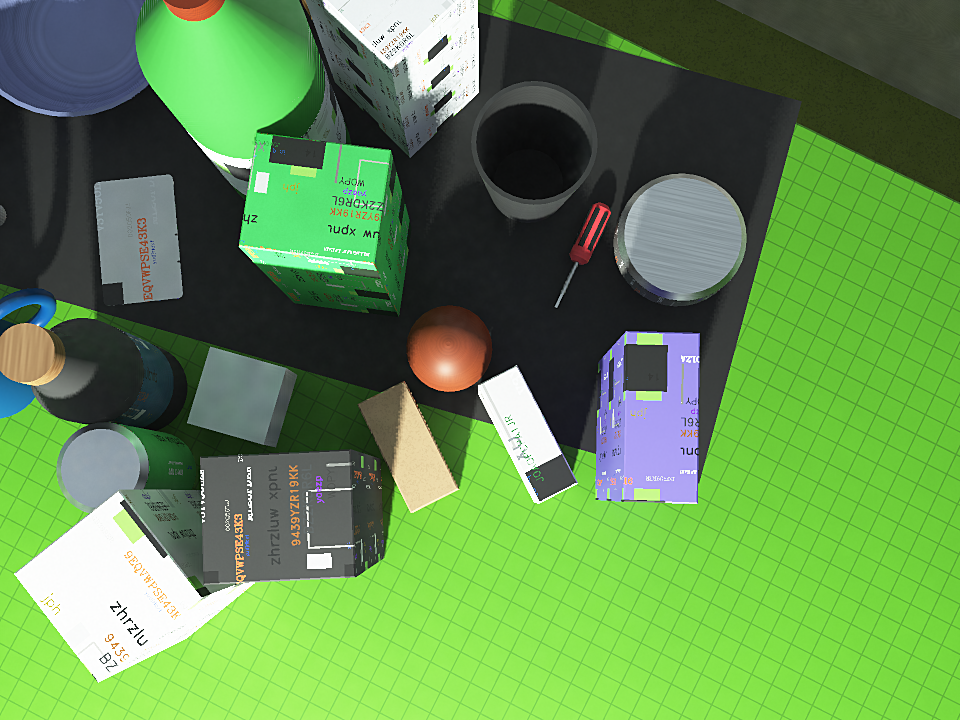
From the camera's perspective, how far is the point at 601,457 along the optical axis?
33.17 inches

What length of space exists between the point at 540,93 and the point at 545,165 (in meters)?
0.097

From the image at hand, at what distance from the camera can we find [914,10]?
1.365 m

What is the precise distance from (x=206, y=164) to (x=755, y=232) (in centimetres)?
37.9

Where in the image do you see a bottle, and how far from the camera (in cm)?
(95, 373), 71.9 cm

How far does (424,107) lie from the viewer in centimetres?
82.8

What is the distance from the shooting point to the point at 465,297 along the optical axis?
0.894 metres

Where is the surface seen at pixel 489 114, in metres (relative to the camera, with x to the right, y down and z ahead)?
(0.006, -0.150, 0.806)

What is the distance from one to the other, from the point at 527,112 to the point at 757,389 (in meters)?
0.242

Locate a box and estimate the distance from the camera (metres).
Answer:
(408, 446), 0.846 metres

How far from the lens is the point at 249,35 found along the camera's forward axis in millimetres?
635

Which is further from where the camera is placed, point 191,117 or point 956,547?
point 956,547

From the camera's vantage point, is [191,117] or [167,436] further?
[167,436]

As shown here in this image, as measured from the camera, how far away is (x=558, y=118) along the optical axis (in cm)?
83.4

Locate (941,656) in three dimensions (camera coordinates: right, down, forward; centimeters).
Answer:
(30.5, 19.6, 87.0)

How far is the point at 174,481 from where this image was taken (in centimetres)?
82.0

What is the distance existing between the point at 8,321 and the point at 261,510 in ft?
1.035

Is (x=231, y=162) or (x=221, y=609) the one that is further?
(x=221, y=609)

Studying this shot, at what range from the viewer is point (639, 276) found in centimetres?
86.1
